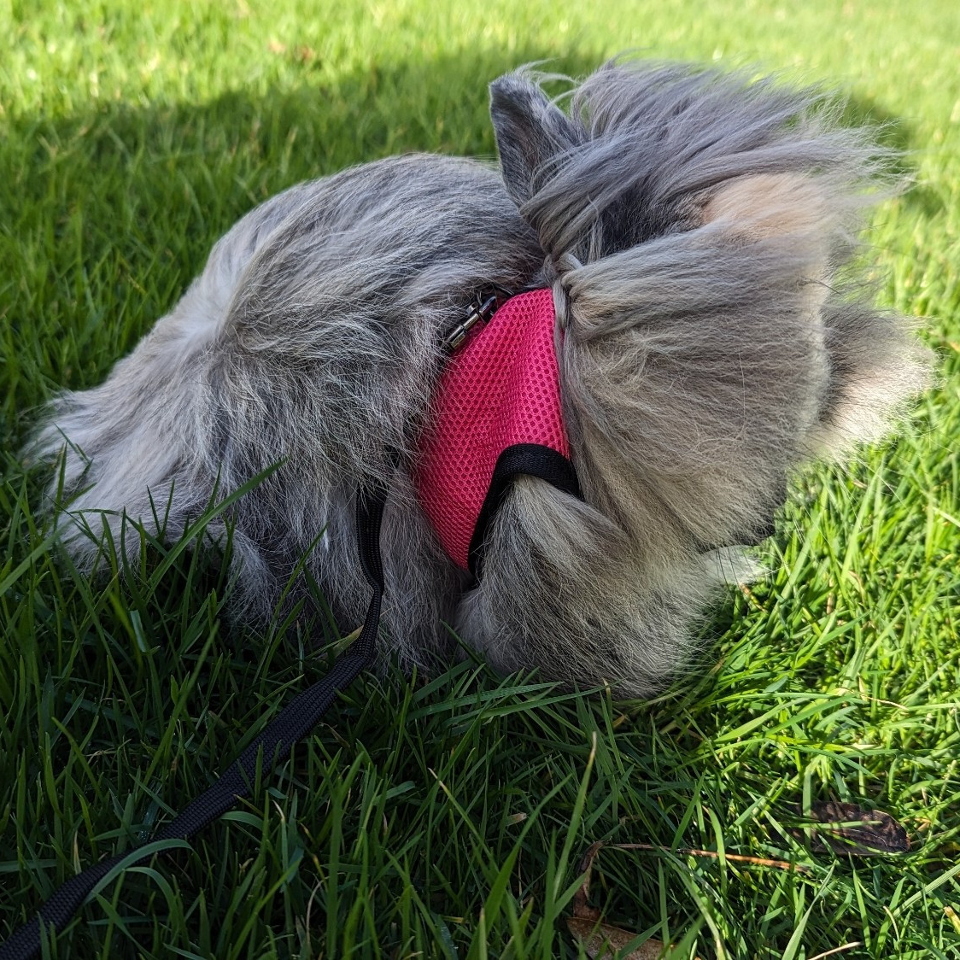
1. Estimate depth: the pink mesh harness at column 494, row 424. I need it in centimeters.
38.0 centimetres
